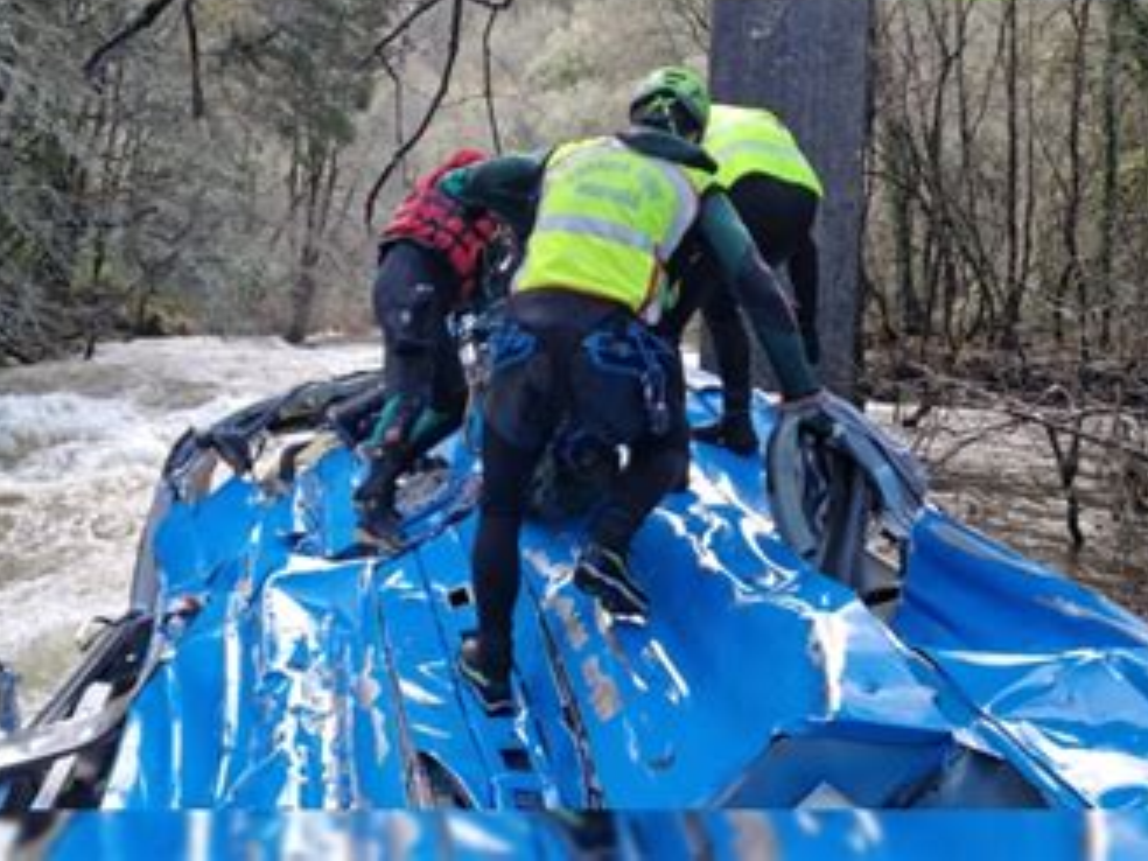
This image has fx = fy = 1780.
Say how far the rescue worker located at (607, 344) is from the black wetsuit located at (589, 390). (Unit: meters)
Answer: about 0.13m
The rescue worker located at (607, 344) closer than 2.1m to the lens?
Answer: no
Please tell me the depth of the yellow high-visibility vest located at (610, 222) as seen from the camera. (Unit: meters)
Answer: about 4.19m
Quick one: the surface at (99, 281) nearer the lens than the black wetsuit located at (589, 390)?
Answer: no
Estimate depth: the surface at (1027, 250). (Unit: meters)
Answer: about 5.81m
